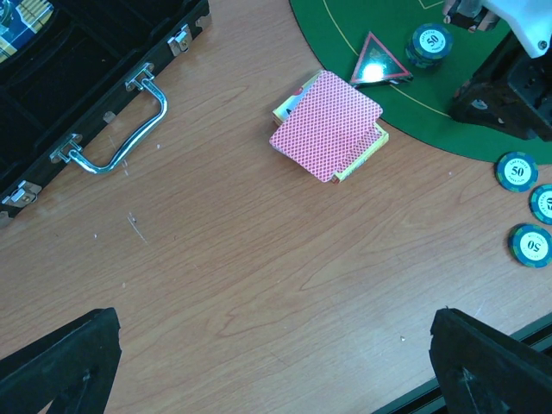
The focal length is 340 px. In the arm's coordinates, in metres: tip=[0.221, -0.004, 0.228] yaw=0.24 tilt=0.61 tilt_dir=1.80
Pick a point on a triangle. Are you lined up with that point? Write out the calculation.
Triangle: at (378, 66)
Going straight down, the gripper lands at: (274, 289)
Offset right in the image ≈ 0.104 m
Offset up in the image ≈ 0.216 m
Image right, in the arm's axes = (cos(yaw), sin(yaw)) = (cos(0.24), sin(0.24)) = (0.971, 0.238)
Image up, in the arm's axes = (-sin(yaw), cos(yaw)) = (-0.238, 0.971)
Move = offset right · image right + offset up · image up = 0.104 · (0.971, 0.238) + 0.216 · (-0.238, 0.971) = (0.050, 0.234) m
New position = tip + move = (0.221, -0.004) + (0.050, 0.234) = (0.271, 0.230) m
Length of the move = √(0.050² + 0.234²) = 0.239 m
Lined up (within 0.02 m)? 0.239 ≥ 0.02, so no
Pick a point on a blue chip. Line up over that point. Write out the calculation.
Blue chip: at (516, 167)
Going straight down, the gripper lands at: (274, 289)
Offset right in the image ≈ 0.236 m
Offset up in the image ≈ 0.114 m
Image right, in the arm's axes = (cos(yaw), sin(yaw)) = (cos(0.24), sin(0.24)) = (0.971, 0.238)
Image up, in the arm's axes = (-sin(yaw), cos(yaw)) = (-0.238, 0.971)
Move = offset right · image right + offset up · image up = 0.236 · (0.971, 0.238) + 0.114 · (-0.238, 0.971) = (0.202, 0.167) m
New position = tip + move = (0.221, -0.004) + (0.202, 0.167) = (0.423, 0.163) m
Length of the move = √(0.202² + 0.167²) = 0.262 m
Lined up to begin with (within 0.02 m)? 0.262 ≥ 0.02, so no
